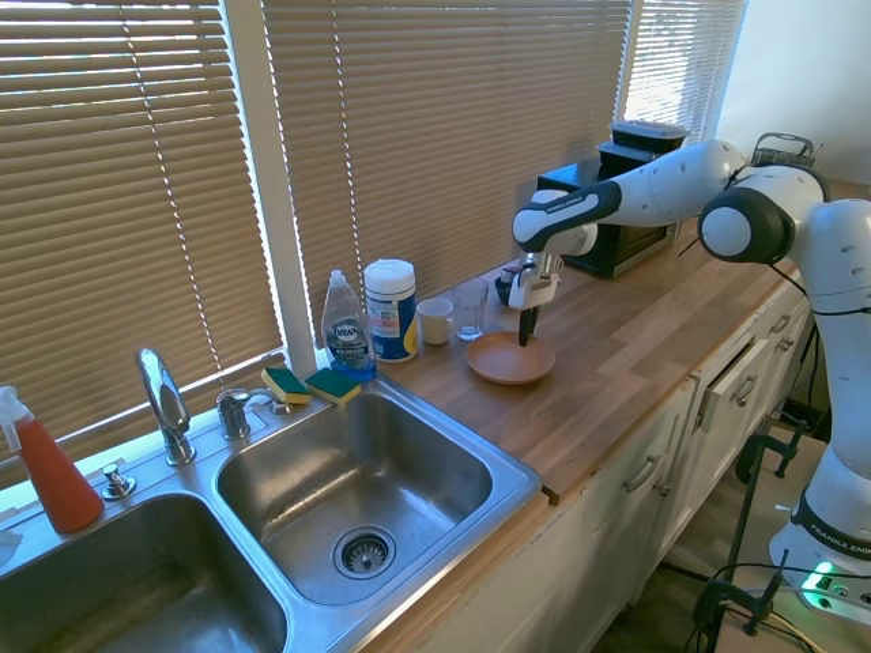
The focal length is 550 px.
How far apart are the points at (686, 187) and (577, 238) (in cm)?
27.2
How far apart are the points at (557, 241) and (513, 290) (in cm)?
14.9
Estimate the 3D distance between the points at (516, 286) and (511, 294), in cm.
2.1
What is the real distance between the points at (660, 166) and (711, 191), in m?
0.09
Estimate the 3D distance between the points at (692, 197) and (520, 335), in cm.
50.7
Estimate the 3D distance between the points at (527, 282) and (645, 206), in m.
0.31
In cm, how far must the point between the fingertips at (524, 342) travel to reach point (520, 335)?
2.9
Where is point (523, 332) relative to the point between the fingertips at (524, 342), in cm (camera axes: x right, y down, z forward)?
-0.7, -2.2, -2.7
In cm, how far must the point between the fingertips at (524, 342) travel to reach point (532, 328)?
3.7
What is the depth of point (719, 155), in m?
0.80
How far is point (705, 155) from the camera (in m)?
0.80
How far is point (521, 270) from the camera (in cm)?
115.8
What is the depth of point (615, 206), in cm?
91.3
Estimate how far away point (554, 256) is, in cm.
118.2
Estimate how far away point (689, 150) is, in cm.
83.4
